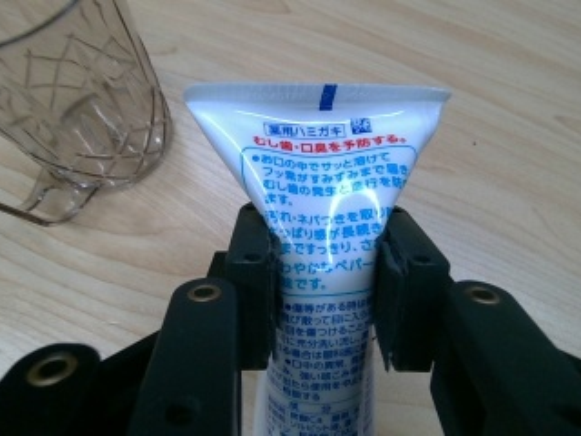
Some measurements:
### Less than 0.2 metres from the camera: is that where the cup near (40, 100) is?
yes

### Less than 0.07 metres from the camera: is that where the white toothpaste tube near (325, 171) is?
no

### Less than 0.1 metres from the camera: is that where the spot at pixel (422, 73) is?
no

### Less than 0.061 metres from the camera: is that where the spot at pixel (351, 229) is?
no

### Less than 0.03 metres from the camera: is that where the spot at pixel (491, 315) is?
no

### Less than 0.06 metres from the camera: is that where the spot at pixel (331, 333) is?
no

